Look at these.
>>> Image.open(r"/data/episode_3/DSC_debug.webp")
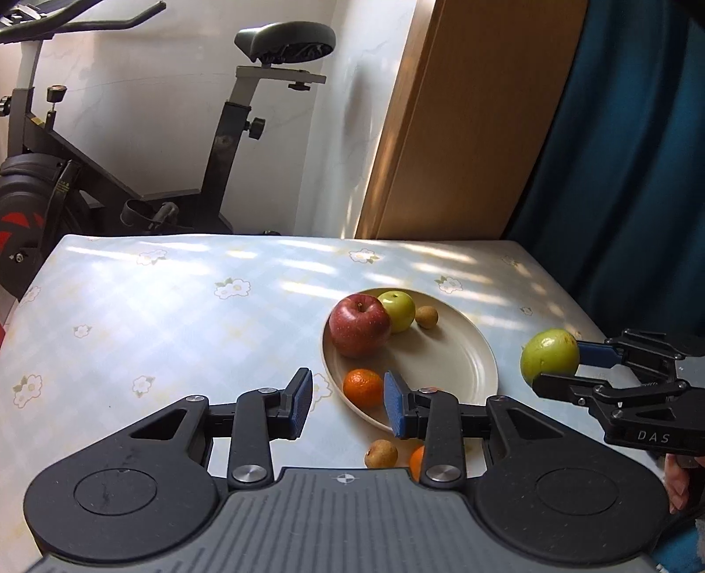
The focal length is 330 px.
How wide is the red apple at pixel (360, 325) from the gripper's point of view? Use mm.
59 mm
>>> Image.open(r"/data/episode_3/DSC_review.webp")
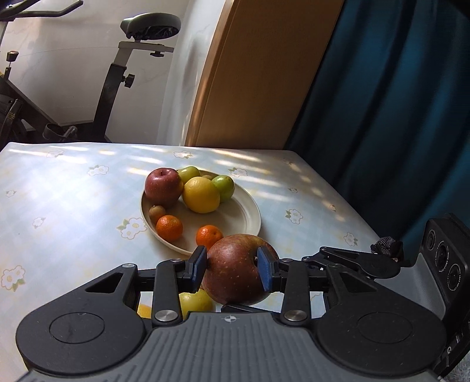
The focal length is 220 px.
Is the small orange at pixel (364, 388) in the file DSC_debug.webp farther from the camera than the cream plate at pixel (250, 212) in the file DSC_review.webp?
no
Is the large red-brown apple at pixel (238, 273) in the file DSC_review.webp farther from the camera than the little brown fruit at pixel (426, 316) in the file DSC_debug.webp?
no
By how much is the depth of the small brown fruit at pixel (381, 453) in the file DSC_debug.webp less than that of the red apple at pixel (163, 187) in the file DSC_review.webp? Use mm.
62 mm
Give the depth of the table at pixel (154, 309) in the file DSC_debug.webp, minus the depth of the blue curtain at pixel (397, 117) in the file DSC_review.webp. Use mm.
-115 mm
